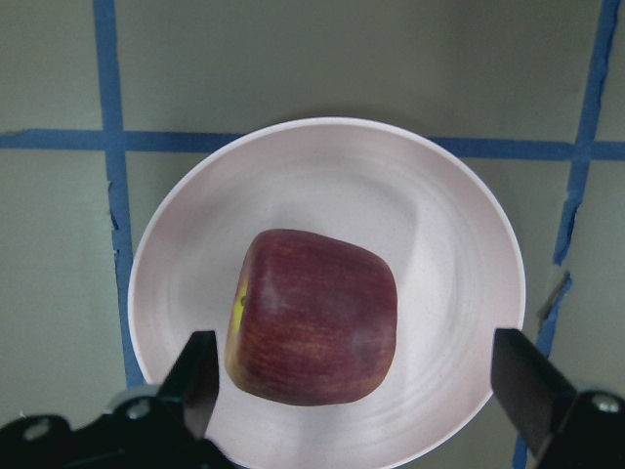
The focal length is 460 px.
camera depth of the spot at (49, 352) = 10 inches
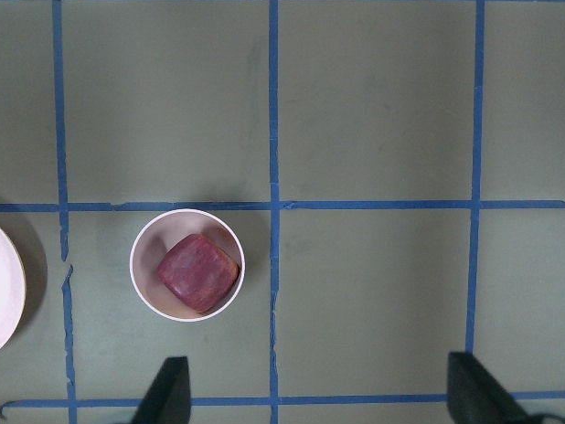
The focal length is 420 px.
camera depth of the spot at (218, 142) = 19 inches
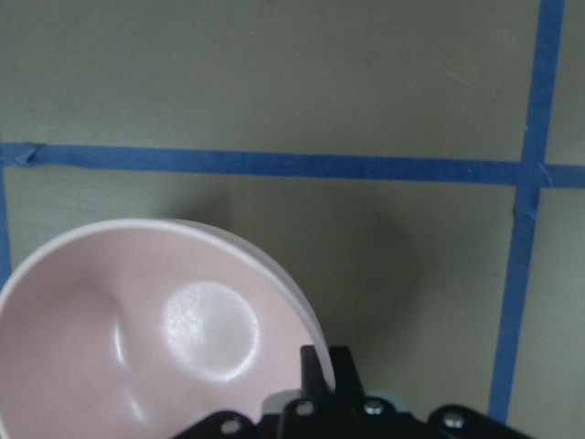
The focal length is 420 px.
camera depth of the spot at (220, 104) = 7 inches
